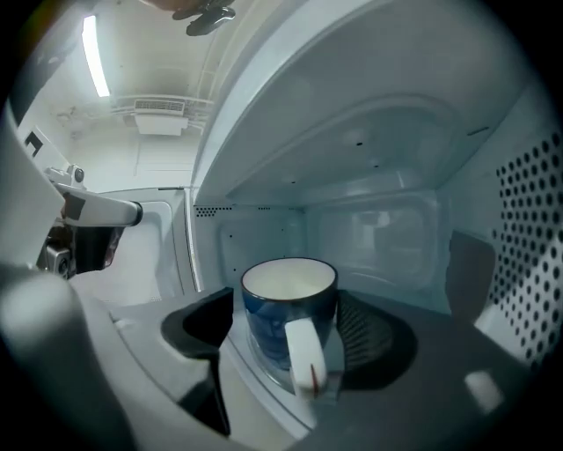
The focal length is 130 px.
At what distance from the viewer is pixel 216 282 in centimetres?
21.9

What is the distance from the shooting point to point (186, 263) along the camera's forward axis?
18.9 centimetres

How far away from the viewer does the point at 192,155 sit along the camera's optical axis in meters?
2.474

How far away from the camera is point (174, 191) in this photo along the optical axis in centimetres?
17.6

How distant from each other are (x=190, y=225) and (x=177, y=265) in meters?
0.072

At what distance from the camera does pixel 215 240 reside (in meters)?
0.219

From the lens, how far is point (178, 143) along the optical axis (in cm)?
225.8

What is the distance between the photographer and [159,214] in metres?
0.164

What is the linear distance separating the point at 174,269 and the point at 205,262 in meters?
0.054

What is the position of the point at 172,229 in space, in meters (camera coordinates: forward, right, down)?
(0.177, -0.174, 0.008)

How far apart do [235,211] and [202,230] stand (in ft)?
0.223

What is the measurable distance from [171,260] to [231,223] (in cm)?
12.2

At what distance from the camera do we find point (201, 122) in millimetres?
2010

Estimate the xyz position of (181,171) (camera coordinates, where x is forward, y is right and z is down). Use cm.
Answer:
(237.0, -218.7, -115.6)

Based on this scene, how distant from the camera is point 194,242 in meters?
0.195

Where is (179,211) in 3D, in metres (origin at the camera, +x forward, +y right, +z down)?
(0.181, -0.165, -0.020)
